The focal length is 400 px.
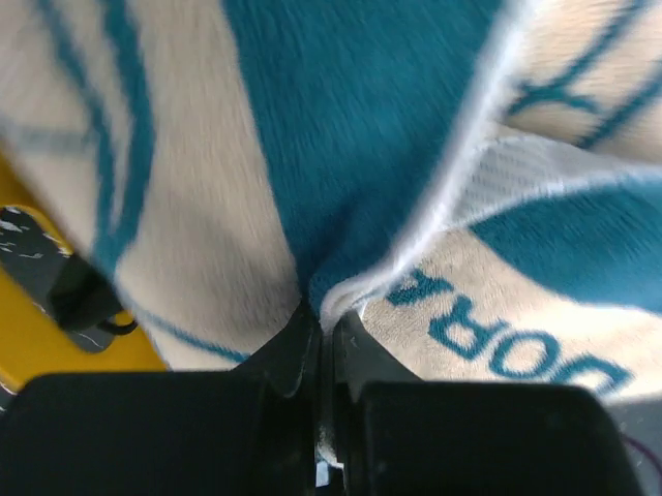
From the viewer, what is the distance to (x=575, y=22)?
0.10m

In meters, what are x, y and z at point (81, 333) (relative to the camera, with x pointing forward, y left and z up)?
(0.187, 0.118, -0.038)

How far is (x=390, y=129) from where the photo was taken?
112 mm

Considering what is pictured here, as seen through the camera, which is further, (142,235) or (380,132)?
(142,235)

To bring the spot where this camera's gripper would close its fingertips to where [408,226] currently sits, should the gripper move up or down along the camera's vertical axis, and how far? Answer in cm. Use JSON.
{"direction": "up", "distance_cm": 2.7}

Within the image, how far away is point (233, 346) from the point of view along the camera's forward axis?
150mm

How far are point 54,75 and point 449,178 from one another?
0.395 ft

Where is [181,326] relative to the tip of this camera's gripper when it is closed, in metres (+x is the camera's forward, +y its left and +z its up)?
(0.003, 0.055, -0.009)

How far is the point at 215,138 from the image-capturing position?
0.12 meters

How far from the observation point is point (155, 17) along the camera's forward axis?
106mm

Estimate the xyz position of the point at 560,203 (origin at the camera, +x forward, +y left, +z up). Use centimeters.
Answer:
(12.0, -6.8, 1.5)

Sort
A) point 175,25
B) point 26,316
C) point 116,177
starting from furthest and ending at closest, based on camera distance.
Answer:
point 26,316, point 116,177, point 175,25

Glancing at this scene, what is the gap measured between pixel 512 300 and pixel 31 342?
193mm

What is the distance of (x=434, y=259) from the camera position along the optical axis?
5.30 inches

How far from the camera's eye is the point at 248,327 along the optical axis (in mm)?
146

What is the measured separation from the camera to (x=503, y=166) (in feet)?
0.39

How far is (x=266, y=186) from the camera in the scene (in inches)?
4.85

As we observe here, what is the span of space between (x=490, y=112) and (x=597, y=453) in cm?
10.0

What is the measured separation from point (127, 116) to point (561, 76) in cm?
12.6

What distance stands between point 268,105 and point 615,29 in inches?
3.68

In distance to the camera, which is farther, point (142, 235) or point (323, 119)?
point (142, 235)

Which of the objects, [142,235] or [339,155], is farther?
[142,235]

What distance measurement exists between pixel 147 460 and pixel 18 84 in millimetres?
138

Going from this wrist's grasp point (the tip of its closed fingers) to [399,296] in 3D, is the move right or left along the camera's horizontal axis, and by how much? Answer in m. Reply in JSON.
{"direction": "right", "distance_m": 0.025}

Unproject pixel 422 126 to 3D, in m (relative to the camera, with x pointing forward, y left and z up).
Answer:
(0.112, -0.025, 0.035)

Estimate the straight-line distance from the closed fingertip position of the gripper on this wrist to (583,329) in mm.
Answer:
96

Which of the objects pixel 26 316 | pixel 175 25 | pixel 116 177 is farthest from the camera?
pixel 26 316
